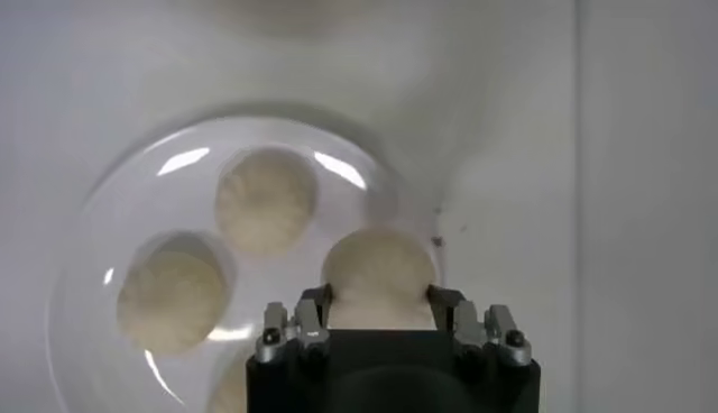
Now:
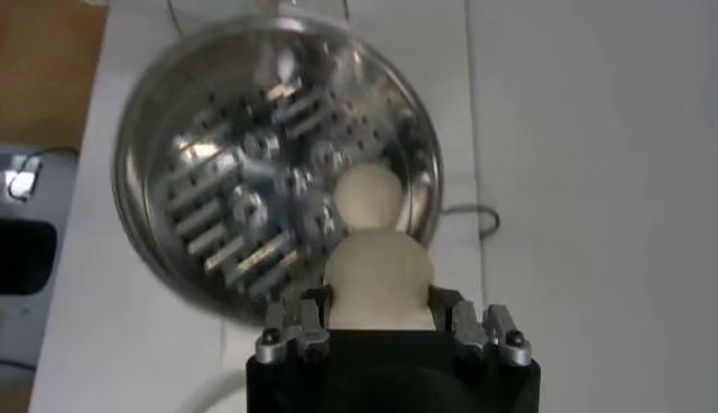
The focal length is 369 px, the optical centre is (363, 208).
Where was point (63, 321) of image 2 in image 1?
out of view
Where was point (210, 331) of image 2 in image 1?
[166, 88]
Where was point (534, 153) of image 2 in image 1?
out of view
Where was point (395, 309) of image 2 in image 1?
moved
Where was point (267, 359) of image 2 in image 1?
on the gripper
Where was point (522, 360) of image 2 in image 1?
on the gripper
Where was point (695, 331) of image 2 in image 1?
out of view
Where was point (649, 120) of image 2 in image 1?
out of view
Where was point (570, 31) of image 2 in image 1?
out of view
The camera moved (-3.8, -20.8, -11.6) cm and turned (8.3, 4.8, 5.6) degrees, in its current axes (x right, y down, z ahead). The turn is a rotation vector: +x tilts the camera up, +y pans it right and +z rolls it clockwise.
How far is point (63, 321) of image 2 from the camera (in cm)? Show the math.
Match in image 1: out of view, so can't triangulate
Depth ≈ 44.2 cm
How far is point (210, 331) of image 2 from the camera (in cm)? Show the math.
Match in image 1: (166, 88)
Lens distortion: small
With the camera's turn undone = (166, 88) rotated by (-8.3, -4.8, -5.6) degrees = (123, 162)
Parallax in y = 162 − 331 = -169 px
Pixels from centre = 162 − 208 = -46 px
Depth = (focal length × move down − pixels from centre × move ahead) ÷ parallax = (369 × (-20.8) − (-46) × (-11.6)) ÷ (-169) = (-7675.2 − 533.6) ÷ (-169) = -8208.8 ÷ (-169) = 48.6 cm
